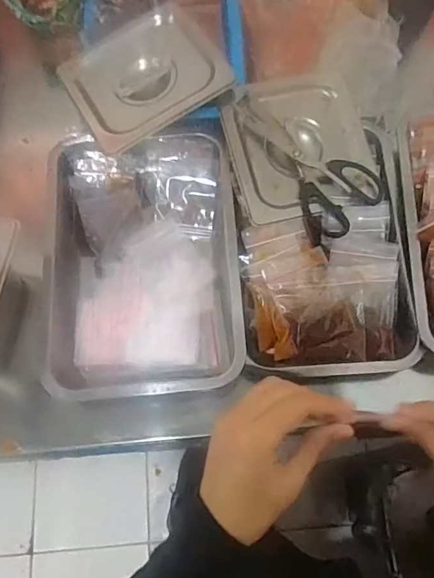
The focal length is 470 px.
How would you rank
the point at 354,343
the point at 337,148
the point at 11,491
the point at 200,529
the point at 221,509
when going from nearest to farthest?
the point at 221,509, the point at 200,529, the point at 354,343, the point at 337,148, the point at 11,491

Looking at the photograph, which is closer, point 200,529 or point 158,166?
point 200,529

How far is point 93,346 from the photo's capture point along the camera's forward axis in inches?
20.28

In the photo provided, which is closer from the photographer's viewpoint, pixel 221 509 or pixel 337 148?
pixel 221 509

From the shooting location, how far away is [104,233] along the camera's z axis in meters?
0.559

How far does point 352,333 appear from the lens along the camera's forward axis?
0.493 m

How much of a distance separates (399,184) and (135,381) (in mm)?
370

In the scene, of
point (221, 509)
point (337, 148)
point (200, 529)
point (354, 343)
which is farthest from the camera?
point (337, 148)

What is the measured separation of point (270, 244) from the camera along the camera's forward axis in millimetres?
513

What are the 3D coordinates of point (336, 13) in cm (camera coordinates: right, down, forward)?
(15.3, -35.4, 60.4)

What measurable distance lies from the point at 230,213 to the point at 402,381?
265mm

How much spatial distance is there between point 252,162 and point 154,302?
0.194 metres

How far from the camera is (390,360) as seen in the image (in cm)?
48.4

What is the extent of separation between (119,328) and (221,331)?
0.113 metres

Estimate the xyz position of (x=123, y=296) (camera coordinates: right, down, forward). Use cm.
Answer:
(-10.6, 0.8, 53.6)

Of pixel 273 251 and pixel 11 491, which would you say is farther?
pixel 11 491

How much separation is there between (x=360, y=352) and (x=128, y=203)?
31.6 centimetres

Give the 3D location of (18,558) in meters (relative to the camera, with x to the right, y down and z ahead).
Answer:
(-0.508, 0.690, 1.209)

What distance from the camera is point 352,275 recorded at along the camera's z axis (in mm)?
503

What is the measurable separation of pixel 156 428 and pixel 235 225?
237 millimetres

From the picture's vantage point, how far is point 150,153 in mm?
562

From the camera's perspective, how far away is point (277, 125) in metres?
0.531

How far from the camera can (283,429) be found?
27.6cm
